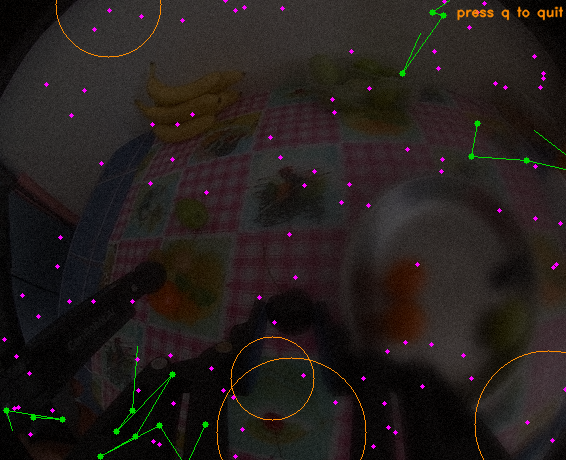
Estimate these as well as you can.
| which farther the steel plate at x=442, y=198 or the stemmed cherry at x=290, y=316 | steel plate |
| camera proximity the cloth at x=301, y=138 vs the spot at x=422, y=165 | spot at x=422, y=165 |
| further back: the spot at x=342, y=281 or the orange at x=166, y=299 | orange at x=166, y=299 |
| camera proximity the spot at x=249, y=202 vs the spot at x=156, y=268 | spot at x=156, y=268 |
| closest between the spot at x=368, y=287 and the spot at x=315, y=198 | spot at x=368, y=287 |
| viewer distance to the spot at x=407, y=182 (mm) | 182 |
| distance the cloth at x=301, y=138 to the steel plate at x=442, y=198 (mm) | 201 |
